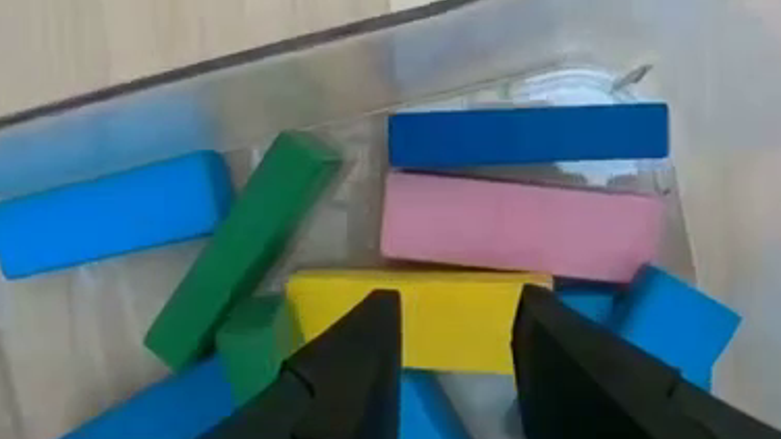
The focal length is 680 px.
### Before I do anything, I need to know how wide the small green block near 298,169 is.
roughly 0.018 metres

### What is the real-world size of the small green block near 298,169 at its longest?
roughly 0.079 metres

